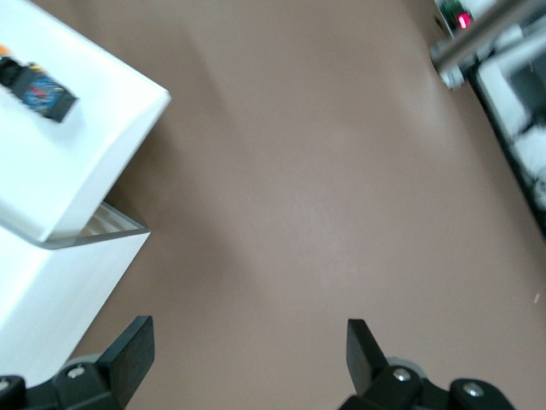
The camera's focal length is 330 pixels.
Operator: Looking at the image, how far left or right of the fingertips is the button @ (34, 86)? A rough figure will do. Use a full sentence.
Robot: The lateral offset of the button @ (34, 86) from the gripper fingertips is 215 mm left.
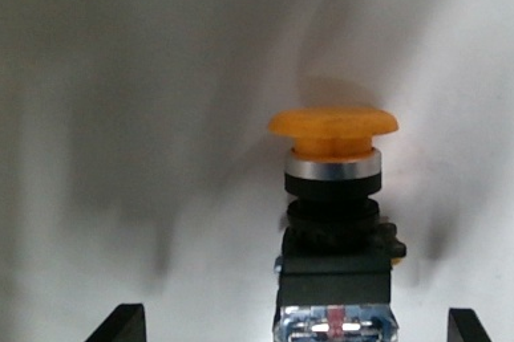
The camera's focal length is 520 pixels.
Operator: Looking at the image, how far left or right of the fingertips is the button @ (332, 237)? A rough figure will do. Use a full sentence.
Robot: The lateral offset of the button @ (332, 237) from the gripper fingertips is 10 mm right.
